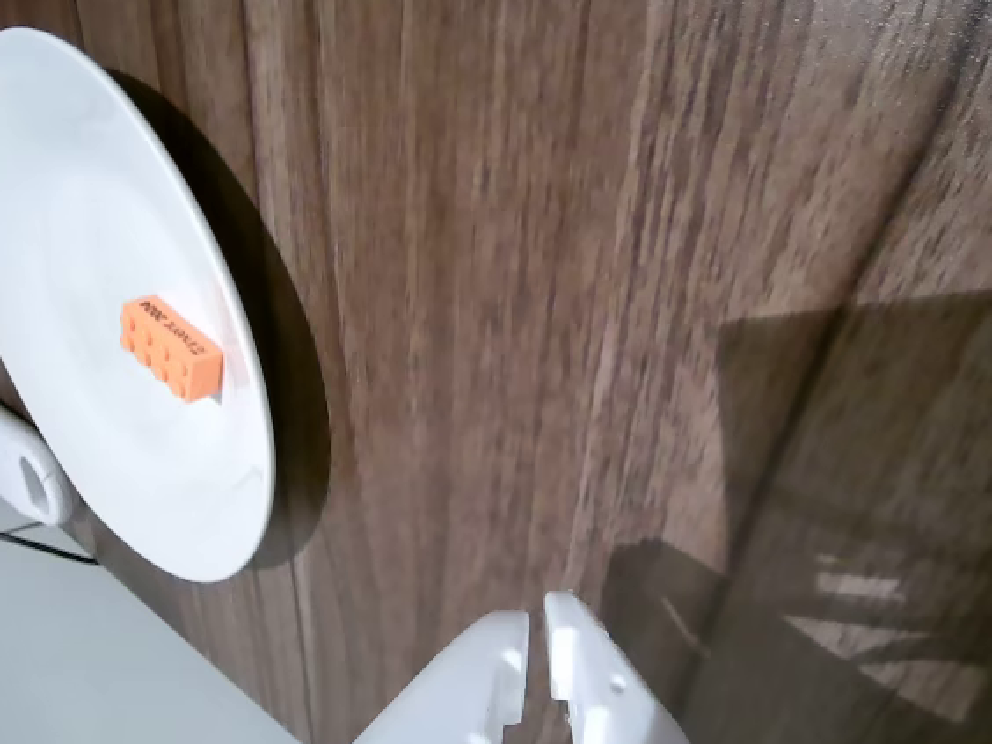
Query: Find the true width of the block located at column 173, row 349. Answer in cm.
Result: roughly 2.0 cm
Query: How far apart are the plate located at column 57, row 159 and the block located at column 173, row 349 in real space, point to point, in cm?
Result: roughly 8.6 cm
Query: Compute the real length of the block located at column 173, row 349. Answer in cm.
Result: roughly 4.2 cm
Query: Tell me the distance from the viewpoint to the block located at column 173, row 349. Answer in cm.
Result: roughly 19.3 cm
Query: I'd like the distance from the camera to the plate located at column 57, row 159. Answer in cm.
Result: roughly 21.3 cm
